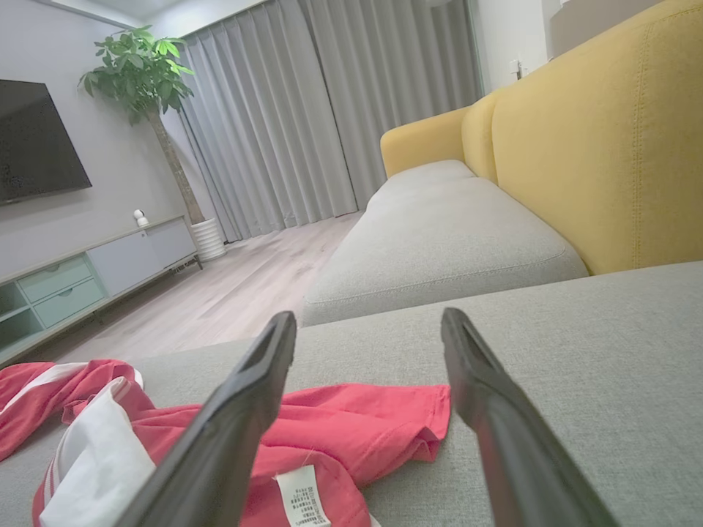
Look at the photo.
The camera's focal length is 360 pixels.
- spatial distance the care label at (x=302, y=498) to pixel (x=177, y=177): 3.75 meters
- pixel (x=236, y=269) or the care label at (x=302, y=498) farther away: pixel (x=236, y=269)
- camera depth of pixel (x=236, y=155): 4.08 meters
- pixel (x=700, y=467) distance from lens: 0.18 meters
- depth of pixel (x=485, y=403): 0.08 meters
